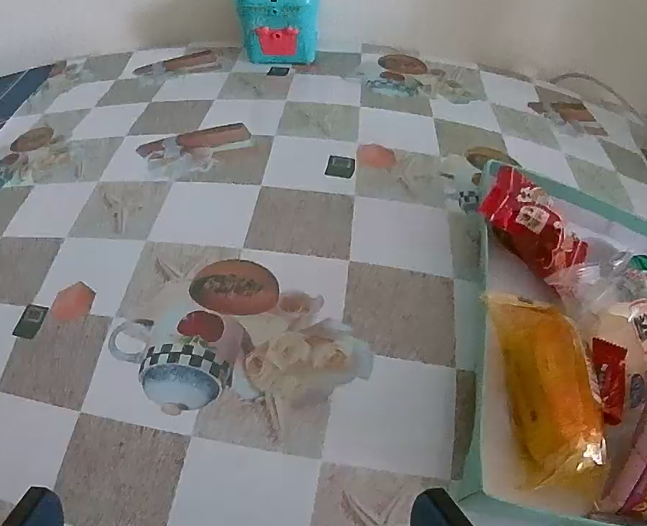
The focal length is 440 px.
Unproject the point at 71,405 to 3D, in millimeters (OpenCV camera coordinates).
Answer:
(-137, 74, 204)

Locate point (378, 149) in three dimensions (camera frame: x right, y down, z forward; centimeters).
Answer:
(4.6, -9.1, 34.8)

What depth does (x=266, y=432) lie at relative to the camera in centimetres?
20.4

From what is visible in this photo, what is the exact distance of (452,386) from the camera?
0.741ft

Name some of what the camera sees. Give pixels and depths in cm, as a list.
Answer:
- counter (164, 234): 28.4 cm

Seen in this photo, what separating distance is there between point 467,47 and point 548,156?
0.19 m

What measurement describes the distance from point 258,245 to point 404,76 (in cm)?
28.1

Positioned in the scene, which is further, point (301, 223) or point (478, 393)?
point (301, 223)

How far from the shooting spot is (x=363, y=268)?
27.2 centimetres

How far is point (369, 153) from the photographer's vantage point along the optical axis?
1.129 feet

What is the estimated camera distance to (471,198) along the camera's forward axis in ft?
1.05

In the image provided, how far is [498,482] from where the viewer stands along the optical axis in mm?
191

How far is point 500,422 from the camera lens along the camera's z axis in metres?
0.21

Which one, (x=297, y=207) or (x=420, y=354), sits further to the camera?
(x=297, y=207)

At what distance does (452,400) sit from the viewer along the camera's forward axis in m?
0.22

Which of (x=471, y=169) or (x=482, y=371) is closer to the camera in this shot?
(x=482, y=371)

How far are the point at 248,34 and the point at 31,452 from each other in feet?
1.38

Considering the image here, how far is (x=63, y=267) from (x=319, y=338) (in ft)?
0.59
